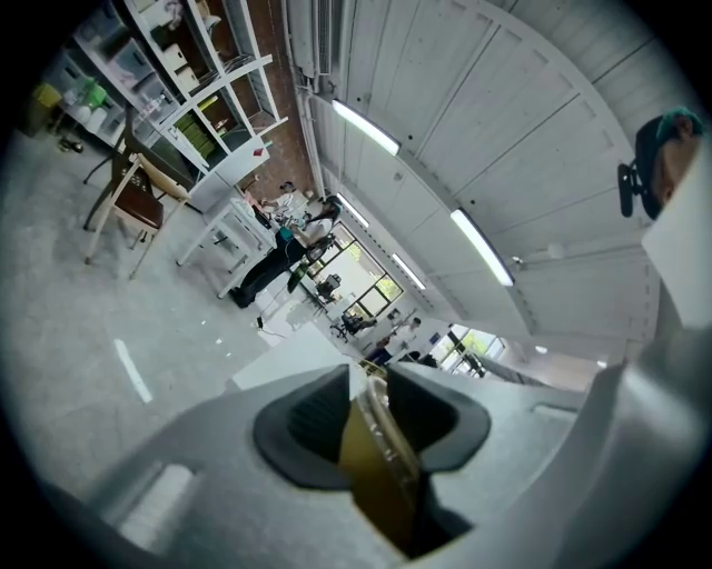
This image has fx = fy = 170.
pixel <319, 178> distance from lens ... 3.92 m
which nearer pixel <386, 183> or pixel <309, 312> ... pixel <386, 183>
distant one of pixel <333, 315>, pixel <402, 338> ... pixel <333, 315>
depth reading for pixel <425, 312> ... 5.06 m
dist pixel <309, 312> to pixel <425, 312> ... 3.46 m
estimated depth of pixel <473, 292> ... 3.18 m
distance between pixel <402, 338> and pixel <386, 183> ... 2.97 m
